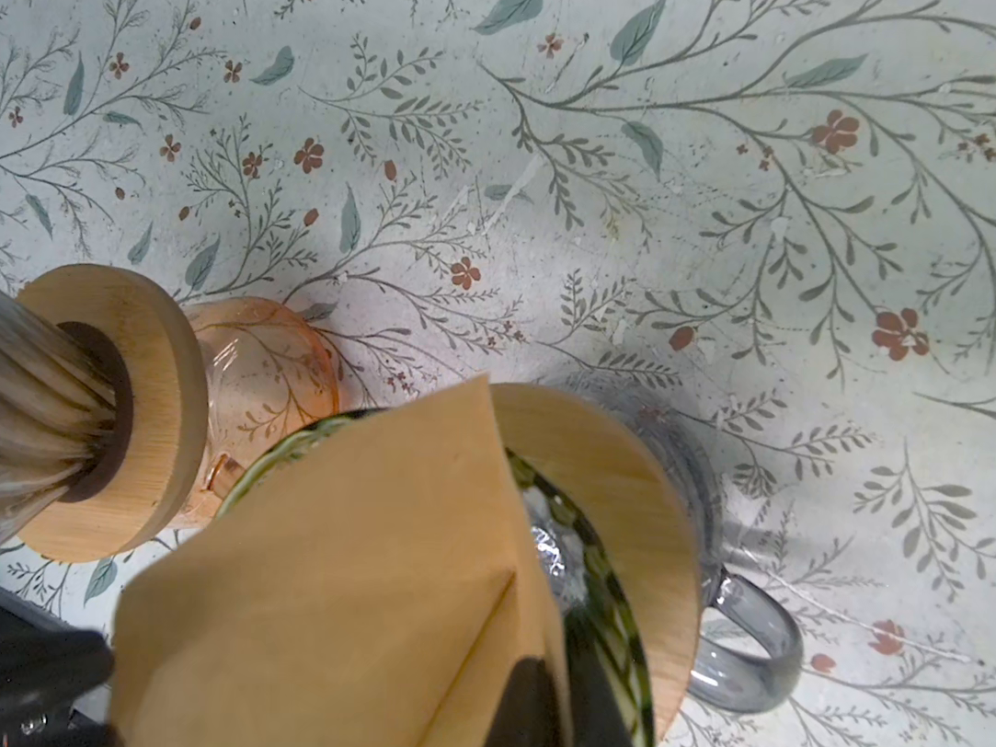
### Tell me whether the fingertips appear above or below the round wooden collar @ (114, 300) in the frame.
Below

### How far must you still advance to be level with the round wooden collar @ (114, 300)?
139 mm

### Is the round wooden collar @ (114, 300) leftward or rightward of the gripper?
Left

